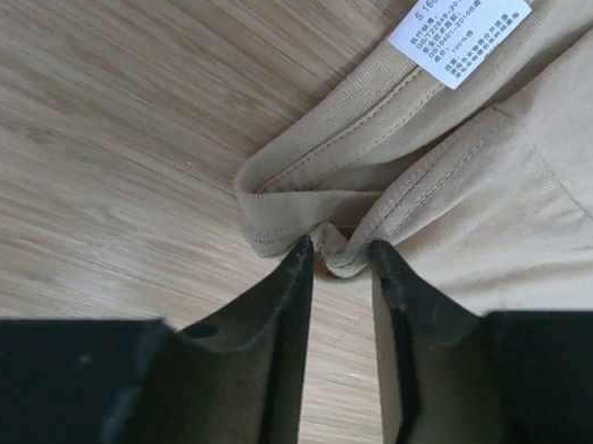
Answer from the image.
- Which way should the end effector shift to line up with the tan t-shirt seen at x=546, y=184, left or right?
= right
- If the gripper moves 2 centimeters in the direction it points, is it still short of the white label seen at x=470, y=8, or not?
= Yes
- From the fingertips, how far forward (along the gripper axis) is the tan t-shirt seen at x=546, y=184 (cm)? No need to be exact. Digits only.
= 3
- State the lateral offset of the white label seen at x=470, y=8 with respect to the gripper tips. (Unit: cm) No need to be exact.
= 4 right
